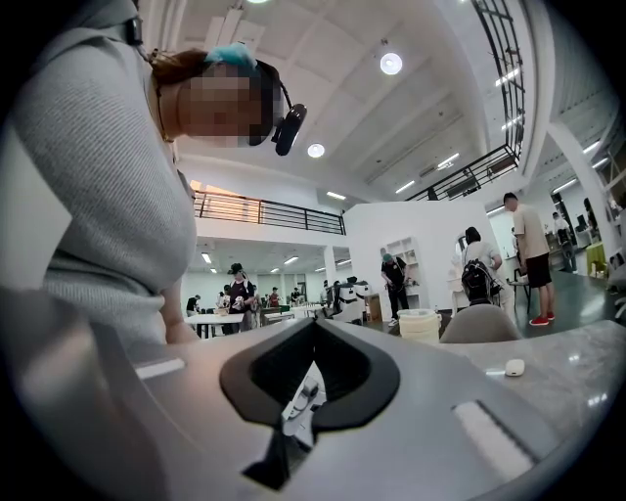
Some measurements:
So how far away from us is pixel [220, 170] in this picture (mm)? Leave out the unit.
3703
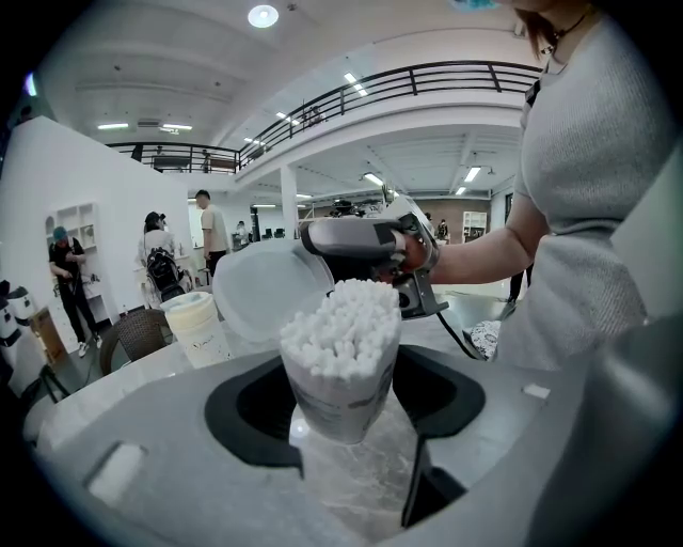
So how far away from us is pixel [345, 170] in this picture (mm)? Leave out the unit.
4089
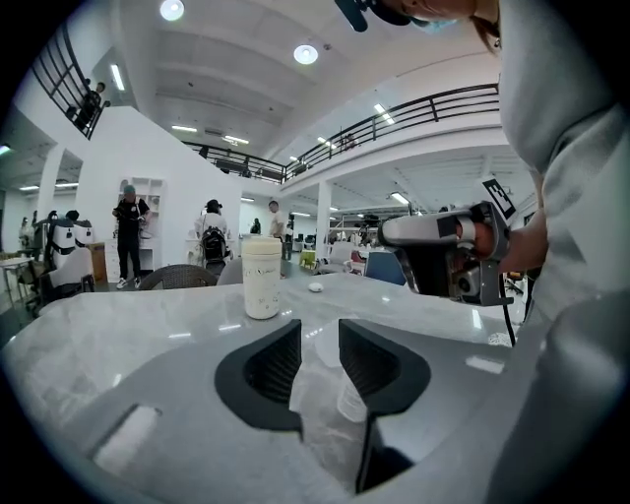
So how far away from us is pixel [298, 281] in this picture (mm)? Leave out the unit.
613
